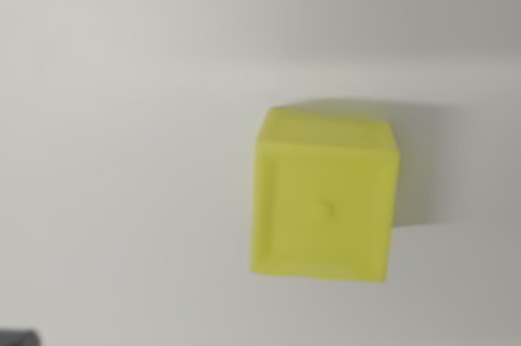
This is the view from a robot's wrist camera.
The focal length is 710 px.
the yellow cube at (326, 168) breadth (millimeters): 52
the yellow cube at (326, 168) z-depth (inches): 10.3
